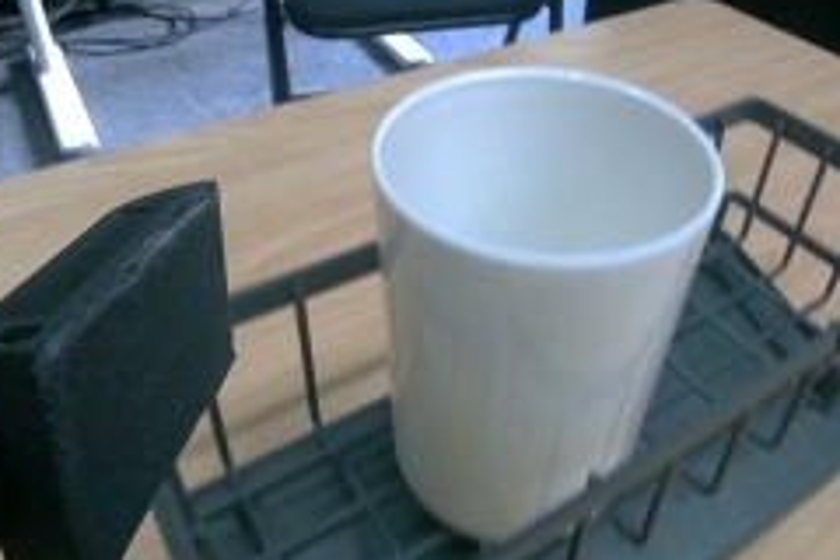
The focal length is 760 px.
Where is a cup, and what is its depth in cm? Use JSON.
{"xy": [537, 292], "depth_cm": 13.5}
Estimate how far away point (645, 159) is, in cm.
17.7
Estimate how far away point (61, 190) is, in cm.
38.4
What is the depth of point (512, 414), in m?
0.16
